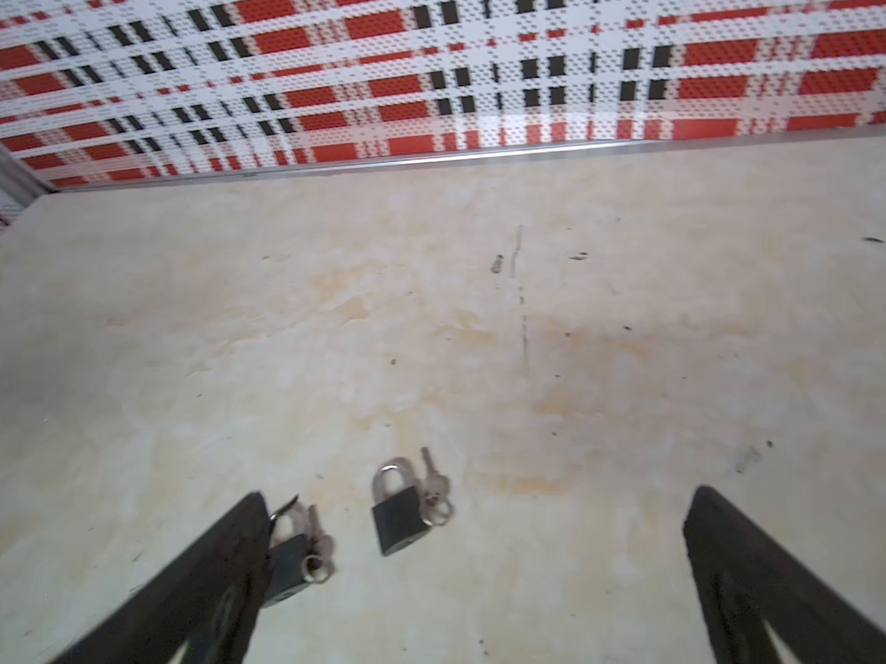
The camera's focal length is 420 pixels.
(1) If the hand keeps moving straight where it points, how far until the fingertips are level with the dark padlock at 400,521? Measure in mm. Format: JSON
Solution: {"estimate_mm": 117}
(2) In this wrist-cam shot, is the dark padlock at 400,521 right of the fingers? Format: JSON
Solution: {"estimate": false}
